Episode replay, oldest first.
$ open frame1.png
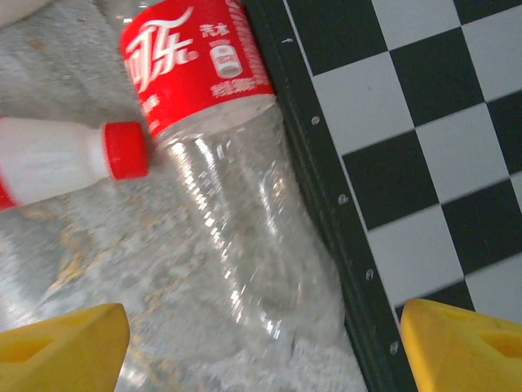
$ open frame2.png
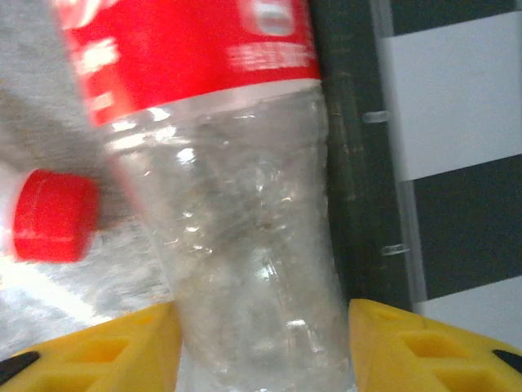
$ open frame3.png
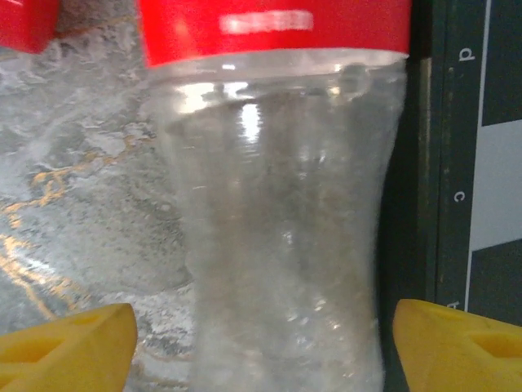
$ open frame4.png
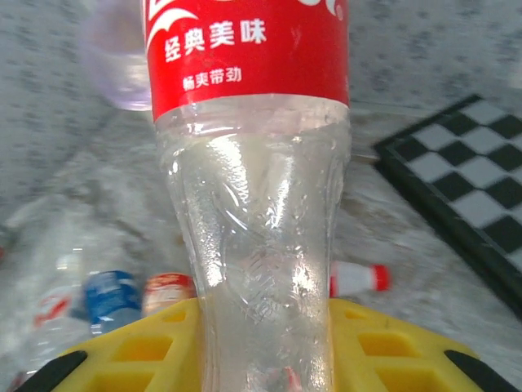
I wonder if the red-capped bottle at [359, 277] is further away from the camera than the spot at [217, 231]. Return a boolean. True
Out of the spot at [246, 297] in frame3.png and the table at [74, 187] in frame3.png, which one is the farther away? The spot at [246, 297] in frame3.png is further.
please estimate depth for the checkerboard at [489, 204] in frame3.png Around 9.8 centimeters.
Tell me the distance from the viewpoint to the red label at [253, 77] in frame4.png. Roughly 6.9 centimeters from the viewpoint.
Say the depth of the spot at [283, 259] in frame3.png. Around 13.3 centimeters.
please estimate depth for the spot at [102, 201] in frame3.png About 11.1 centimeters.
